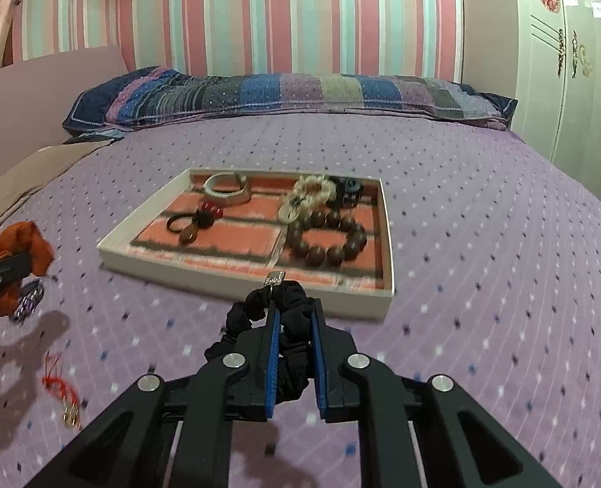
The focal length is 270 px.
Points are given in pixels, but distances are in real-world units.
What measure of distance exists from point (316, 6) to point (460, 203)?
1537 millimetres

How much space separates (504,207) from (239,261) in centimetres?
46.7

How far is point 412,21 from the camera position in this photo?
1.17 m

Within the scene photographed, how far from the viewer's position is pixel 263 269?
29.2 cm

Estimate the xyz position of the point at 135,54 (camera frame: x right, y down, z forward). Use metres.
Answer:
(-1.110, -1.289, 1.288)

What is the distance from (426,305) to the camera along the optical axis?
245mm

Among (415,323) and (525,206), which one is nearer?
(415,323)

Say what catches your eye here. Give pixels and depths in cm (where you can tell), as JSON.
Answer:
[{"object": "white tray", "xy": [247, 285]}, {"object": "brown bead bracelet", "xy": [328, 238]}, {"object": "black scrunchie", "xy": [247, 309], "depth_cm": 11.9}, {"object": "white bangle", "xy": [227, 189]}, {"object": "cream bracelet", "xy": [310, 196]}]

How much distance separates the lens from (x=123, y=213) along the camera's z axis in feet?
1.31

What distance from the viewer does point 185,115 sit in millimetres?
975

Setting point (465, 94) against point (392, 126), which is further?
point (465, 94)

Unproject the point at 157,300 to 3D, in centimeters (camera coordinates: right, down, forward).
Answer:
(-14.5, 5.8, 25.0)

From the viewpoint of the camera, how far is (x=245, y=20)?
122.6 centimetres

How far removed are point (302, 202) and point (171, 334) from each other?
227 mm

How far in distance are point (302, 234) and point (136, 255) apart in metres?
0.19

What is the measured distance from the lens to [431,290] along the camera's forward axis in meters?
0.26

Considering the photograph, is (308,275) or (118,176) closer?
(308,275)

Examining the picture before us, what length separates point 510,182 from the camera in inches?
19.65
